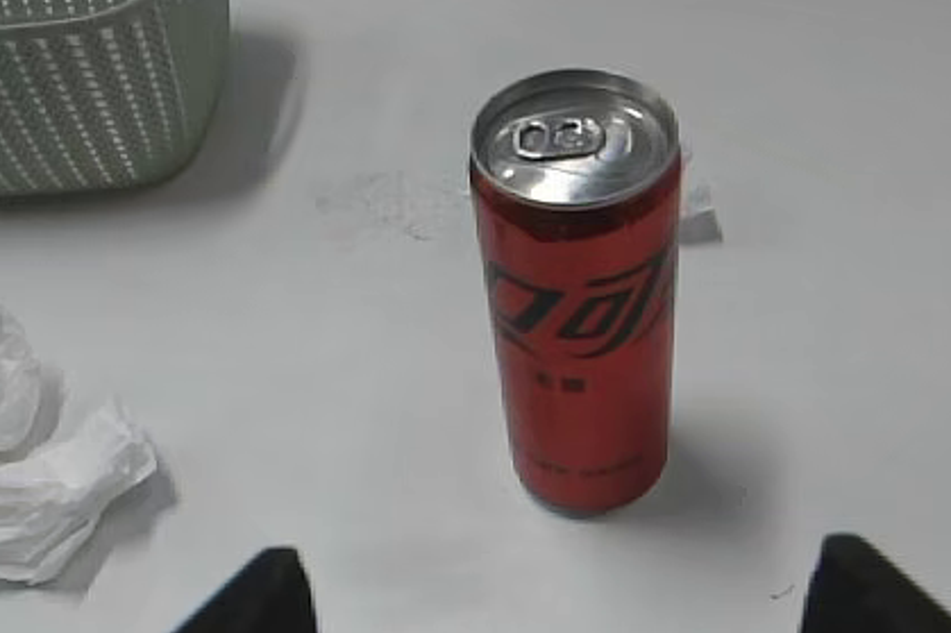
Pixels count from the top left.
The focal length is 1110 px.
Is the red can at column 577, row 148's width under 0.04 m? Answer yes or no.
No
